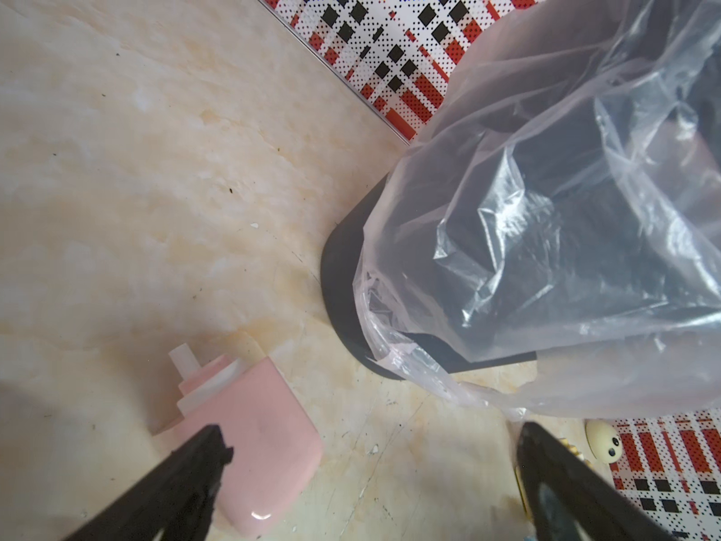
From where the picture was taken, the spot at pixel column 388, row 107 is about 57.0 cm away.
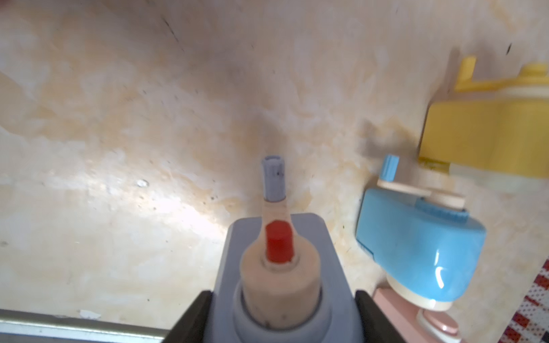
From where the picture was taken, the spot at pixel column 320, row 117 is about 18.9 cm away.
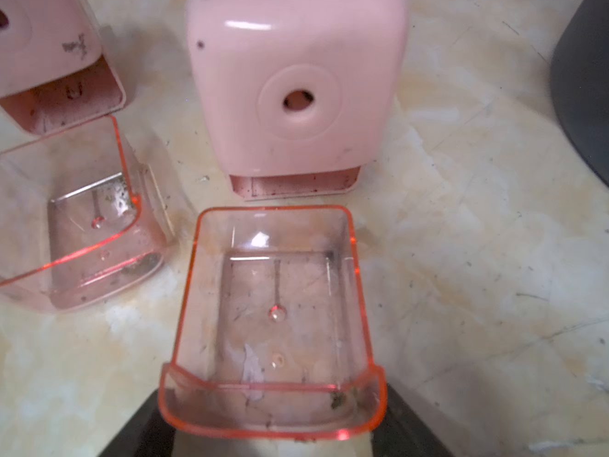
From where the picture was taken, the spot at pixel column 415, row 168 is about 15.1 cm away.
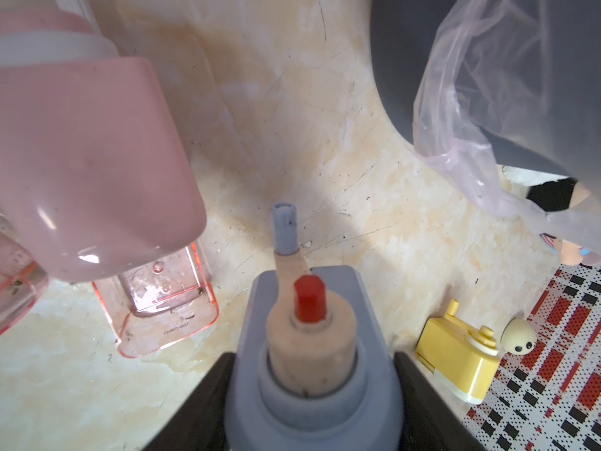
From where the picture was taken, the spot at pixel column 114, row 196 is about 8.6 cm away.
